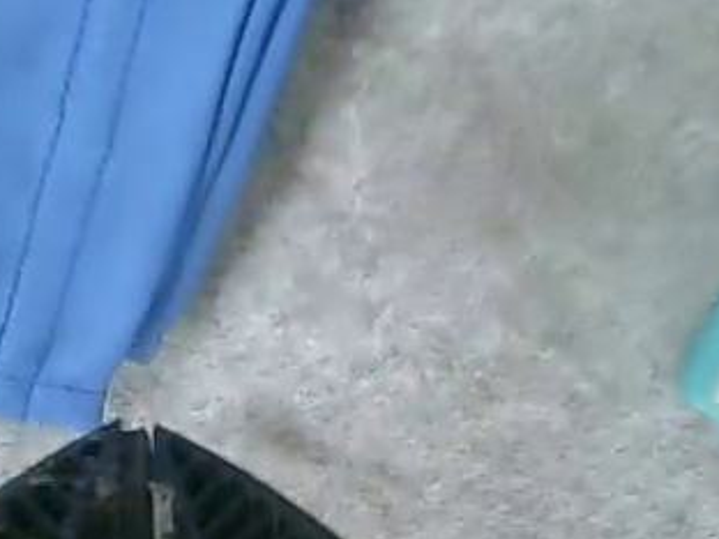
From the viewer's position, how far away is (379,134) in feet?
0.539

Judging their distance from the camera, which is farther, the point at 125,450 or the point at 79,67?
the point at 79,67

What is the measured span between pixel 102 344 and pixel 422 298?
0.180 ft

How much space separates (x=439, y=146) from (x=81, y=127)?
5.5cm

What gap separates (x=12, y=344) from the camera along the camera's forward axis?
0.176 m

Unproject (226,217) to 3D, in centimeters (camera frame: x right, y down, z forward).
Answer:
(-2.1, -0.8, 16.8)

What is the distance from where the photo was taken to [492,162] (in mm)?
168

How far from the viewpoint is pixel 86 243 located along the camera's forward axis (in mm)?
168

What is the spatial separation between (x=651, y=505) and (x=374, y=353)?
0.064 metres

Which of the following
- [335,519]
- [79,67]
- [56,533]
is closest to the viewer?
[56,533]

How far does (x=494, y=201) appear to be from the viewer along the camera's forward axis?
171mm

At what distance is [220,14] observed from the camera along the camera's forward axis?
15.0cm

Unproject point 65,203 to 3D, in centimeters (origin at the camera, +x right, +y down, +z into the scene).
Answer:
(-4.7, -1.1, 16.5)

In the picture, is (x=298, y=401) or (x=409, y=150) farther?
(x=298, y=401)

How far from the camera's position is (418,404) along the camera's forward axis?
0.630 feet

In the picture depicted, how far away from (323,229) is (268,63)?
0.101 ft

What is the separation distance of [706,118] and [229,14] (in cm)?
7.3

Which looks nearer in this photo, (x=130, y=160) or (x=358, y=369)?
(x=130, y=160)

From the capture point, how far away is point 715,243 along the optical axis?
17.8cm

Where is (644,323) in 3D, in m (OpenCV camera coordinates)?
(0.047, 0.009, 0.185)

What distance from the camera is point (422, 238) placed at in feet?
0.572

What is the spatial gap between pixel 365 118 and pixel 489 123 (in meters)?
0.019

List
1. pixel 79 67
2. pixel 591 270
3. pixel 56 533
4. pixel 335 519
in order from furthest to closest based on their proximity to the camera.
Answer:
pixel 335 519 > pixel 591 270 > pixel 79 67 > pixel 56 533
